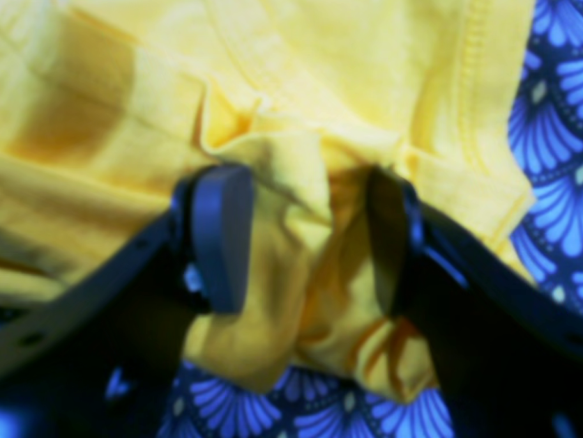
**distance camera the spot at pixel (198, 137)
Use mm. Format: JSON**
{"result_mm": 107}

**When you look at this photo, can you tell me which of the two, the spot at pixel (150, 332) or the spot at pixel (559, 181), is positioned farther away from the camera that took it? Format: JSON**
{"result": "spot at pixel (559, 181)"}

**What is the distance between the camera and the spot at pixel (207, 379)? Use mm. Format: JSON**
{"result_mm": 126}

